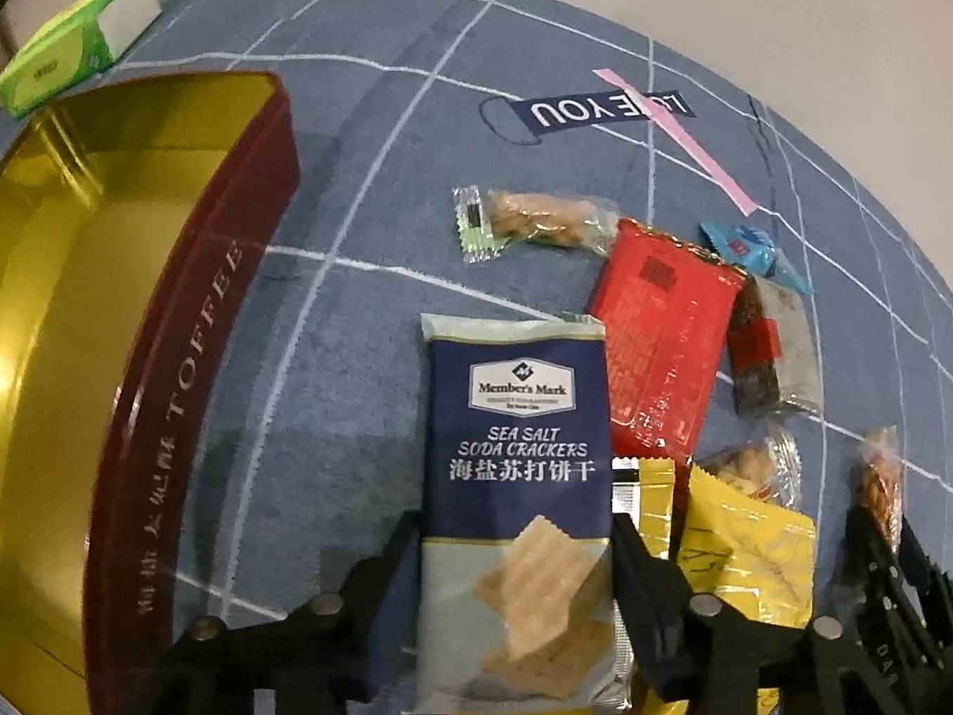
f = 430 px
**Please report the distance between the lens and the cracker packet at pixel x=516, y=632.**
100 mm

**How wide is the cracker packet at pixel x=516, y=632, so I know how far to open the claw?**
50 mm

